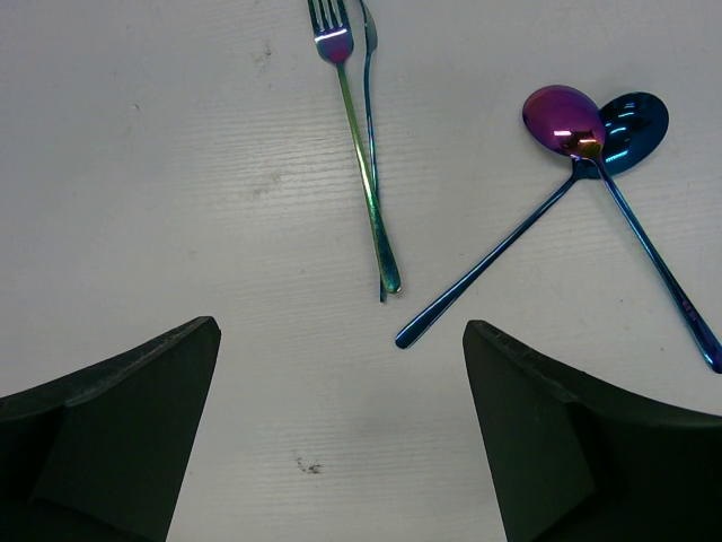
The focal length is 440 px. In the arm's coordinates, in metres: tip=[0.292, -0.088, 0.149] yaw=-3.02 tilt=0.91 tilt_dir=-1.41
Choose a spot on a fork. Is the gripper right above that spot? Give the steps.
Fork: pixel (329, 19)
Spot straight below the gripper: (359, 309)
Gap right in the image: about -0.018 m
Gap up in the image: about 0.183 m
Image right, in the arm's axes = (cos(yaw), sin(yaw)) = (cos(-3.02), sin(-3.02)) = (-0.993, -0.121)
Image up, in the arm's axes = (-sin(yaw), cos(yaw)) = (0.121, -0.993)
Move = gap right * image right + gap up * image up = -0.018 * (-0.993, -0.121) + 0.183 * (0.121, -0.993) = (0.040, -0.180) m
Goal = tip + move = (0.292, -0.088) + (0.040, -0.180) = (0.332, -0.268) m
Length of the move = sqrt(0.040^2 + (-0.180)^2) = 0.184 m
Lined up (within 0.02 m)? 0.184 >= 0.02, so no
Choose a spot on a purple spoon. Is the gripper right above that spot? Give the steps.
Purple spoon: pixel (562, 117)
Spot straight below the gripper: (359, 309)
Gap right in the image: about 0.121 m
Gap up in the image: about 0.114 m
Image right, in the arm's axes = (cos(yaw), sin(yaw)) = (cos(-3.02), sin(-3.02)) = (-0.993, -0.121)
Image up, in the arm's axes = (-sin(yaw), cos(yaw)) = (0.121, -0.993)
Move = gap right * image right + gap up * image up = 0.121 * (-0.993, -0.121) + 0.114 * (0.121, -0.993) = (-0.106, -0.128) m
Goal = tip + move = (0.292, -0.088) + (-0.106, -0.128) = (0.186, -0.216) m
Length of the move = sqrt((-0.106)^2 + (-0.128)^2) = 0.166 m
Lined up (within 0.02 m)? 0.166 >= 0.02, so no
